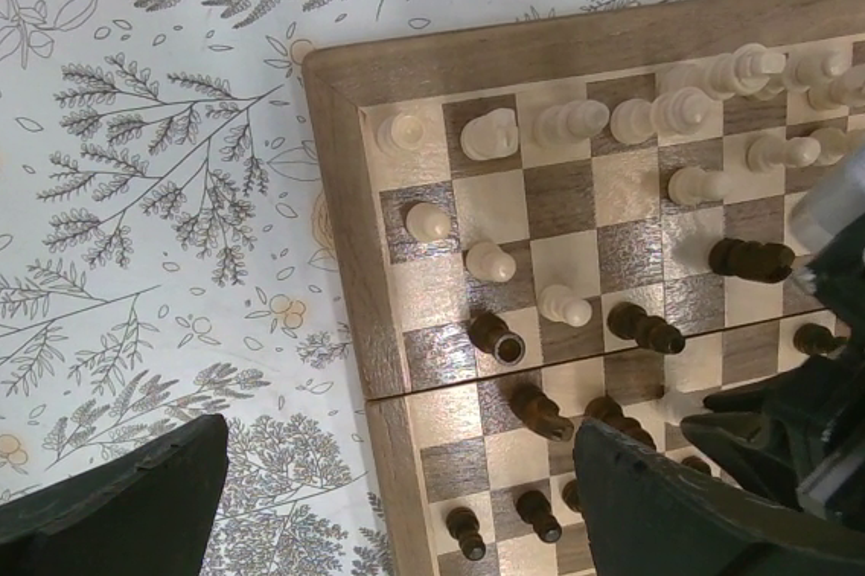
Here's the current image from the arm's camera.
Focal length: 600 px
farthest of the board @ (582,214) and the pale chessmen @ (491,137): board
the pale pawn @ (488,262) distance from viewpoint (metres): 0.24
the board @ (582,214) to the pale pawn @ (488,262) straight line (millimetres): 53
